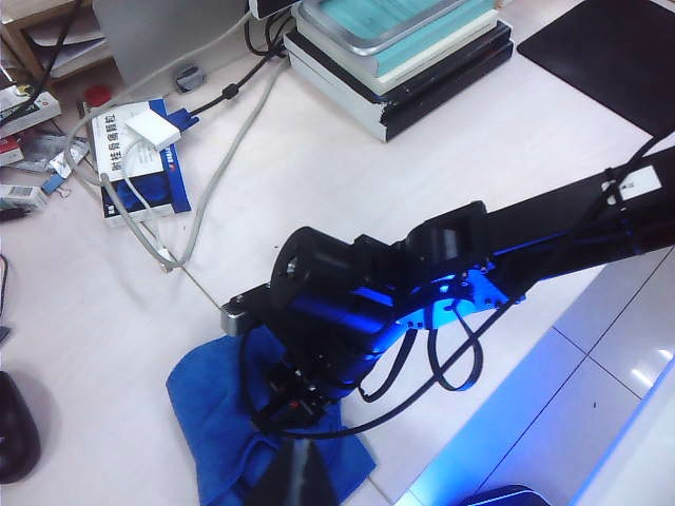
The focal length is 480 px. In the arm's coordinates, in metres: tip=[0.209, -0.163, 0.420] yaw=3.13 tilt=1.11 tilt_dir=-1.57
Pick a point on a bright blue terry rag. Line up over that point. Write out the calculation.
Bright blue terry rag: pixel (233, 453)
Going straight down, the gripper lands: below the image
Offset right in the image ≈ -0.095 m
Offset up in the image ≈ 0.072 m
Image right, in the arm's axes = (cos(yaw), sin(yaw)) = (cos(3.13), sin(3.13)) = (-1.000, 0.012)
Image up, in the arm's axes = (-sin(yaw), cos(yaw)) = (-0.012, -1.000)
Move = offset right × image right + offset up × image up = -0.095 × (-1.000, 0.012) + 0.072 × (-0.012, -1.000) = (0.094, -0.073) m
New position = tip + move = (0.209, -0.163) + (0.094, -0.073) = (0.303, -0.236) m
Distance to move = √(0.094² + (-0.073)²) = 0.119 m
Lined up before the move (within 0.02 m)? 0.119 ≥ 0.02, so no
